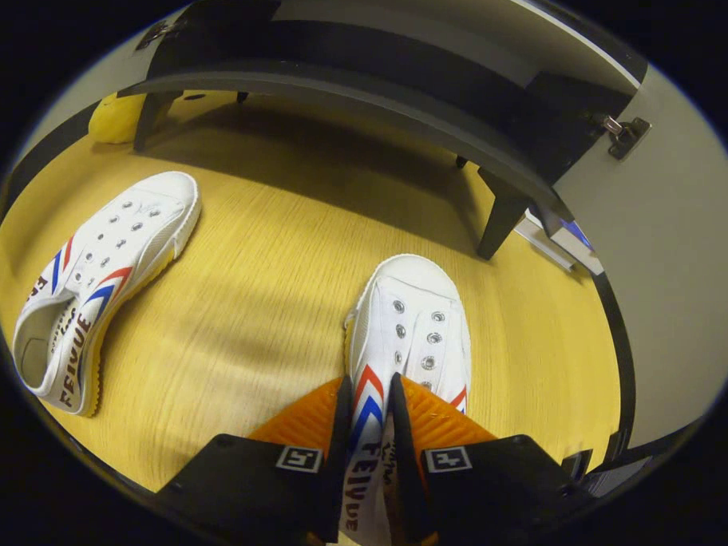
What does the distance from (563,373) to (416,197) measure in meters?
0.312

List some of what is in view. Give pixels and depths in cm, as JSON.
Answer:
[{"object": "white shoe", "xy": [410, 326], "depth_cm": 15.2}]

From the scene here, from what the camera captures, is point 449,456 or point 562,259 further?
point 562,259

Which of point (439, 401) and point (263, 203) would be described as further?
point (263, 203)

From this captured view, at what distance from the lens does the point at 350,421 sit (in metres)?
0.103

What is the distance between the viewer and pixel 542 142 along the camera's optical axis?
0.661 ft

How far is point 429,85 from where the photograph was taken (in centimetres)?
27.6

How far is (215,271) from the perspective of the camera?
0.481ft

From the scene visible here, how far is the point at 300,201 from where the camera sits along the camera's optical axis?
21.1cm

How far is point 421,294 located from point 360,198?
13.3 cm

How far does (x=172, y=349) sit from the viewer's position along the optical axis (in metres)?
0.109

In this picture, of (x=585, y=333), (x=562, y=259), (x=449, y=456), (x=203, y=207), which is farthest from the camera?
(x=562, y=259)

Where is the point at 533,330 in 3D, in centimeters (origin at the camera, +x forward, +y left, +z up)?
(24.2, -19.7, -7.5)

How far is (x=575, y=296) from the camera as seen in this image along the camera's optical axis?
347mm

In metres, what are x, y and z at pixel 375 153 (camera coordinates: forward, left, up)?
(0.314, -0.015, 0.185)

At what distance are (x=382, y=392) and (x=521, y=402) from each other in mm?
164

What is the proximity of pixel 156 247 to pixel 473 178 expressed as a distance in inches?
18.61

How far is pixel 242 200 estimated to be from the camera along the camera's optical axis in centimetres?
18.8
